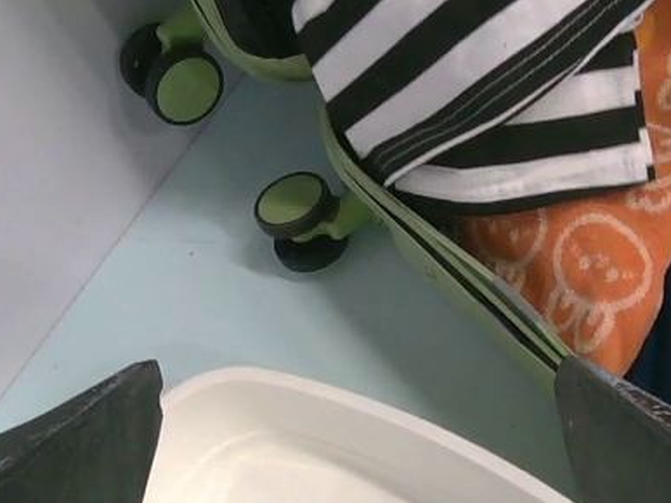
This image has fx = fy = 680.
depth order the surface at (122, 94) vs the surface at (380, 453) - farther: The surface at (122, 94).
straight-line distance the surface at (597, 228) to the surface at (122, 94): 34 cm.
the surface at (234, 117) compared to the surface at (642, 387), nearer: The surface at (642, 387).
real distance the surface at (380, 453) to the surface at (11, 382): 28 cm.
